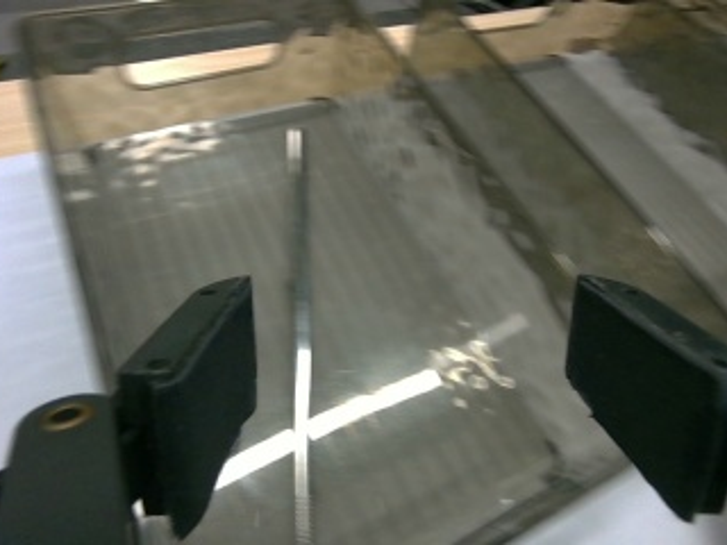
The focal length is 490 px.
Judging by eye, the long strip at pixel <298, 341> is 224 mm from the camera.
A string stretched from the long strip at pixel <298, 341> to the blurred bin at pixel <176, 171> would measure 123 mm.
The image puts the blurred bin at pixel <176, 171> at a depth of 272 mm.
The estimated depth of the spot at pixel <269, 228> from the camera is 258 mm.
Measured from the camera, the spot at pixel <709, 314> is 175 mm away.
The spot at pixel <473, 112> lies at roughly 270 mm from the camera.
